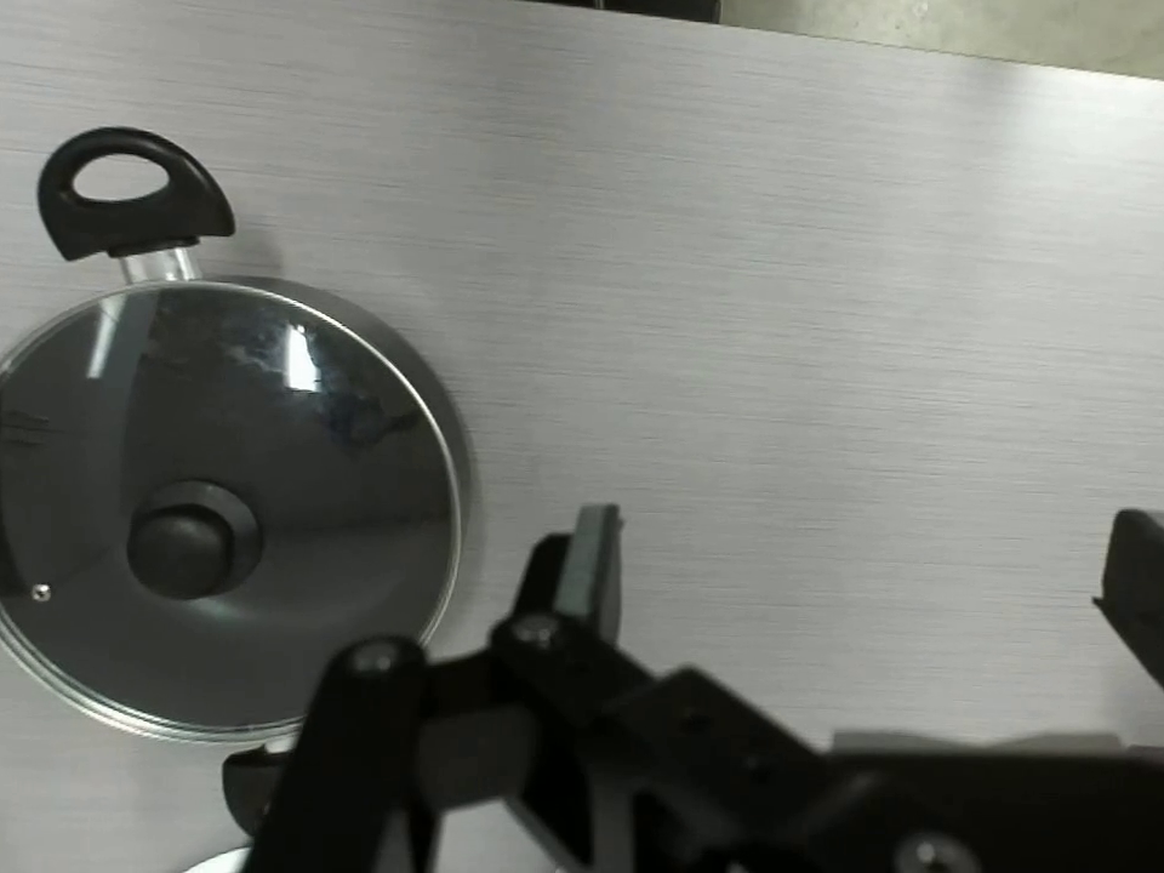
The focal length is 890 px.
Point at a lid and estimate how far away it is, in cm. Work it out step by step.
Pixel: (209, 480)
Opposite edges: (3, 638), (401, 372)
Span in pixels = √((401 - 3)² + (638 - 372)²) = 479 px
Actual span ≈ 24.9 cm
Distance from the camera = focal length × actual span / span in pixels = 890 × 24.9 / 479 = 46.3 cm
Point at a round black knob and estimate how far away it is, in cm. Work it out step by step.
Pixel: (182, 537)
Opposite edges: (180, 507), (180, 599)
Span in pixels = 599 - 507 = 92 px
Actual span ≈ 4.2 cm
Distance from the camera = focal length × actual span / span in pixels = 890 × 4.2 / 92 = 40.6 cm
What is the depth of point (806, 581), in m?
0.624
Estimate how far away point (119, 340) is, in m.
0.424
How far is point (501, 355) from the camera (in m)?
0.561
